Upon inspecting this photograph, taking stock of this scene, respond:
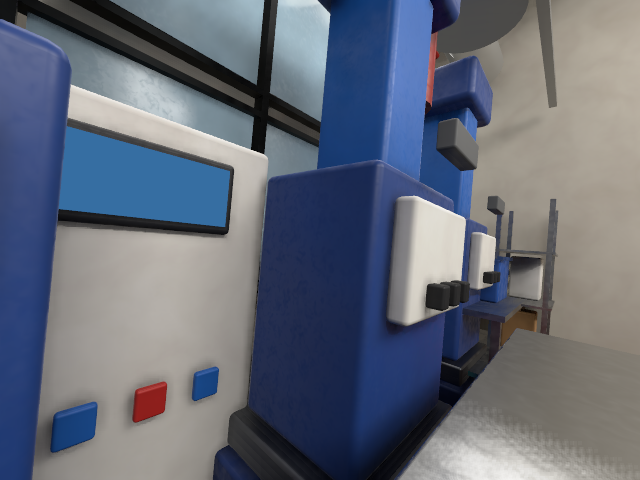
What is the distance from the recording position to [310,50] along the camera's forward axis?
6.719ft

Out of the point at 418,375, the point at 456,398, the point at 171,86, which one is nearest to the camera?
the point at 418,375

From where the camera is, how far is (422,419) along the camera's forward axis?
115.4cm

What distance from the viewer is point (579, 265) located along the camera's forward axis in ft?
8.561

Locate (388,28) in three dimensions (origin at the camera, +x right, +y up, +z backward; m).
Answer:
(0.258, 0.796, -1.020)

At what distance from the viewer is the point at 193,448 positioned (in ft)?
3.310

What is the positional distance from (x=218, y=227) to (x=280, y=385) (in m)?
0.632

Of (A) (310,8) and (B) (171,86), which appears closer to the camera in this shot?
(B) (171,86)

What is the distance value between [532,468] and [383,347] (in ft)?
1.475

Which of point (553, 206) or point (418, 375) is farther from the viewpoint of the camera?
point (553, 206)

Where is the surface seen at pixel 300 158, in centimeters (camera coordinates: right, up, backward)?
(-14.6, 61.2, -203.4)

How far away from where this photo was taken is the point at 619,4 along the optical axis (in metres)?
2.545

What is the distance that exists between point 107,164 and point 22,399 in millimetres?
583

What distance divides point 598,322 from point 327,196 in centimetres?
313.2

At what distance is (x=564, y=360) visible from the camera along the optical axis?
36.78 inches

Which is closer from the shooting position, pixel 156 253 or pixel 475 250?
pixel 156 253

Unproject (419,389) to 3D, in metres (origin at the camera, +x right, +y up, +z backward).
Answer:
(0.405, -0.609, -1.103)

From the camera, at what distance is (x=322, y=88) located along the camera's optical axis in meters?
2.165

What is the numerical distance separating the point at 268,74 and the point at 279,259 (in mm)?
1333

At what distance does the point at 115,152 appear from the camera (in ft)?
2.480

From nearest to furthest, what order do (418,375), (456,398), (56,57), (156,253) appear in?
(56,57), (156,253), (418,375), (456,398)

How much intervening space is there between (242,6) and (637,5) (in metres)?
3.539

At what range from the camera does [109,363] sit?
0.807 meters
